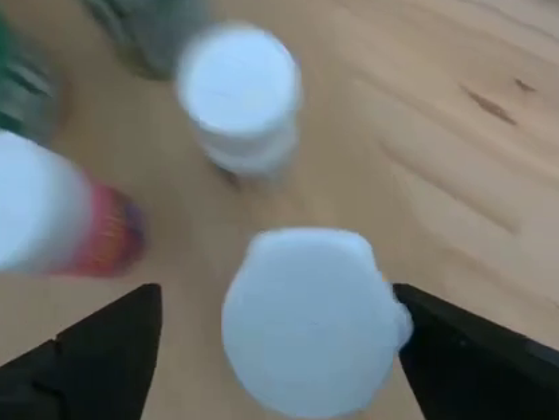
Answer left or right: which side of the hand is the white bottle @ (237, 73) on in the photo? left
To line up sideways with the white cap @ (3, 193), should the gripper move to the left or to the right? left
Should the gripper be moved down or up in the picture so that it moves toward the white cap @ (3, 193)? up
